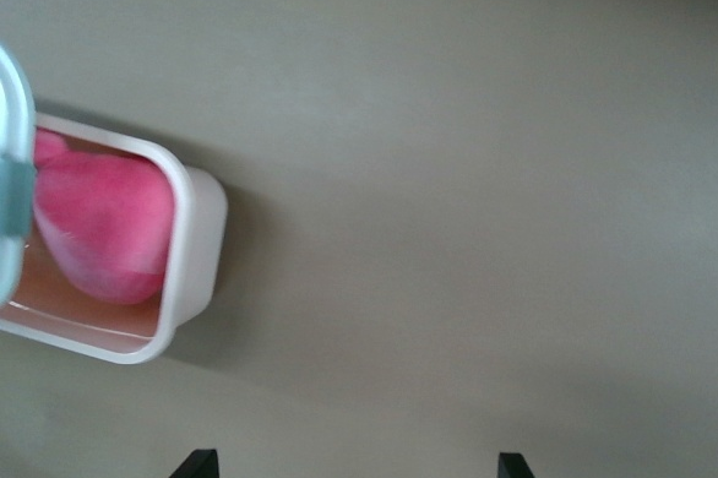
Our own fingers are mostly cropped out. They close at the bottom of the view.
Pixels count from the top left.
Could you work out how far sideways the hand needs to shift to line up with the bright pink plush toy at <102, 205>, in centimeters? Left 28.4 cm
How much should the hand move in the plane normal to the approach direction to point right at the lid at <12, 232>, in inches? Left 11.5 in and up 3.3 in
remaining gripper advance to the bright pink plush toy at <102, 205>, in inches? 13.0 in
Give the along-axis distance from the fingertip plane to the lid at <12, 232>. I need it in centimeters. 22.3 cm
